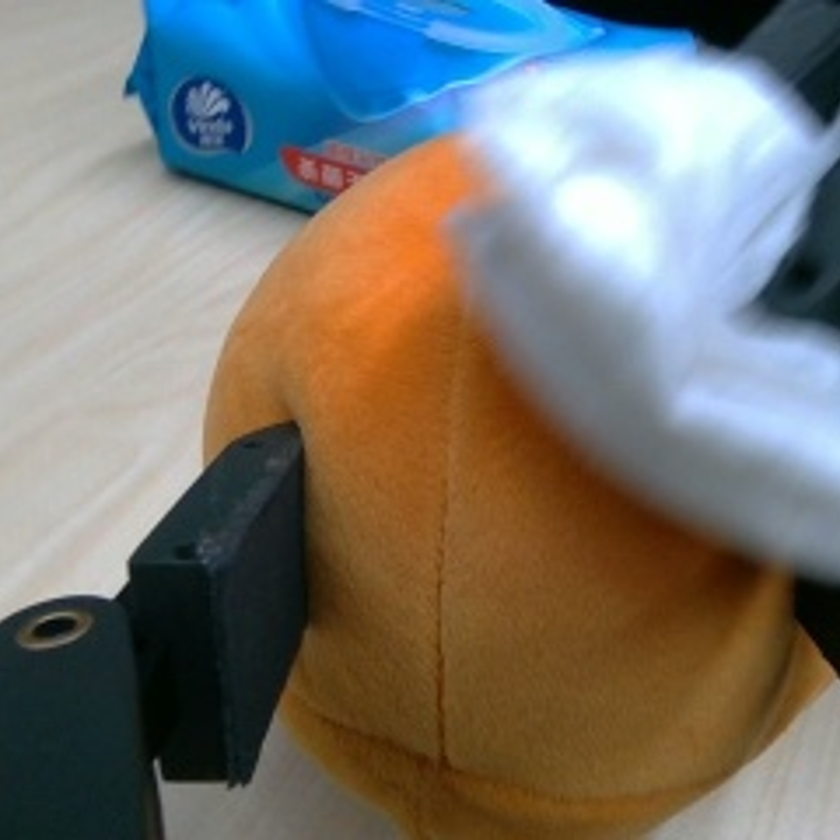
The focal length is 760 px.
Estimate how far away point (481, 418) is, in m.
0.08
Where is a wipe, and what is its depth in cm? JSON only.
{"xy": [656, 152], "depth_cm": 5.9}
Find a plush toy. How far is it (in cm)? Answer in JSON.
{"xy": [558, 659], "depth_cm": 7.7}
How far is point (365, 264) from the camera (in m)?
0.08
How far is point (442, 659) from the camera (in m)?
0.08
